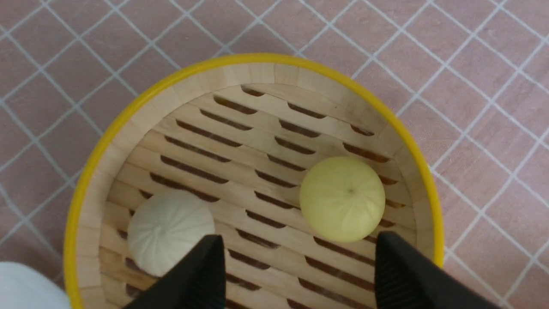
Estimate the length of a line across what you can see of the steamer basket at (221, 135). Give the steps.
Physical size ≈ 22.2 cm
Edge pixels: (79, 181), (432, 181)
Apparent size = 432 - 79 = 353 px
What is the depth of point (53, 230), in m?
0.294
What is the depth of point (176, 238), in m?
0.234
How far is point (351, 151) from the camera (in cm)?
28.4
